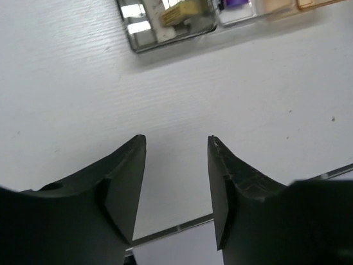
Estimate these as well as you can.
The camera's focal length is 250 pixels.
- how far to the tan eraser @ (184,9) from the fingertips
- about 0.145 m
